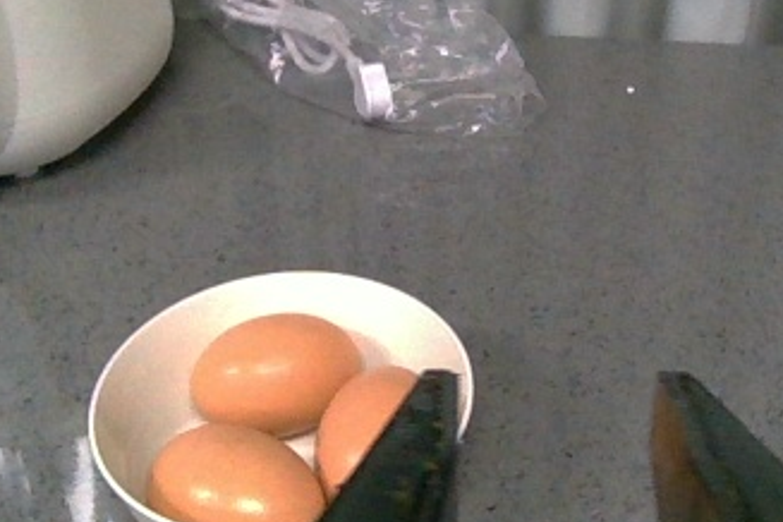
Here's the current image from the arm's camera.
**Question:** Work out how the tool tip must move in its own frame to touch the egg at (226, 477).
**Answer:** left by 7.5 cm, down by 14.1 cm and forward by 11.9 cm

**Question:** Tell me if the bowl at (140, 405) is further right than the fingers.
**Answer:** no

